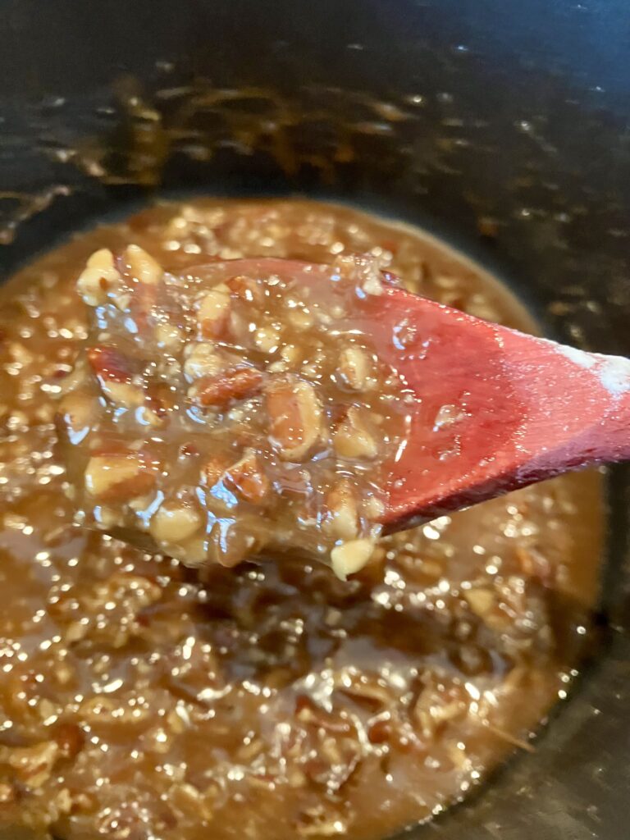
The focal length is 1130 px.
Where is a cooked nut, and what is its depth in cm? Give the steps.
Pixel: (294, 417)
Opposite edges: (289, 376), (298, 459)
Apparent size = √((298 − 289)² + (459 − 376)²) = 83 px
Real size ≈ 1.3 cm
Distance from the camera = focal length × real size ÷ apparent size = 1130 × 1.3 ÷ 83 = 17.7 cm
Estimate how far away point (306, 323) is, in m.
0.193
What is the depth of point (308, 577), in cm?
21.8
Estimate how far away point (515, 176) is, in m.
0.241
